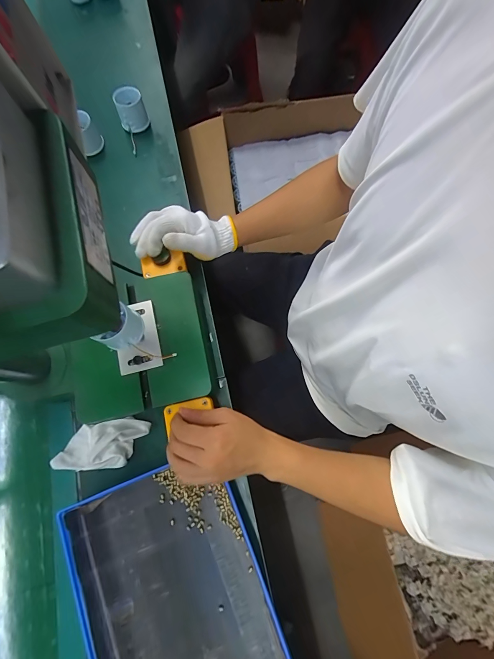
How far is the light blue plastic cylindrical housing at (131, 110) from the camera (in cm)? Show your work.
Opposite edges: (123, 86), (139, 133)
True span ≈ 9.9 cm
Apparent span = √((139 − 123)² + (133 − 86)²) = 50 px
Focal length ≈ 300 px
Depth = focal length × true span ÷ apparent span = 300 × 9.9 ÷ 50 = 59.4 cm
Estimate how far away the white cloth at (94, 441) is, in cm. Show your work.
Opposite edges: (50, 465), (151, 424)
True span ≈ 16.5 cm
Apparent span = √((151 − 50)² + (465 − 424)²) = 109 px
Depth = focal length × true span ÷ apparent span = 300 × 16.5 ÷ 109 = 45.4 cm
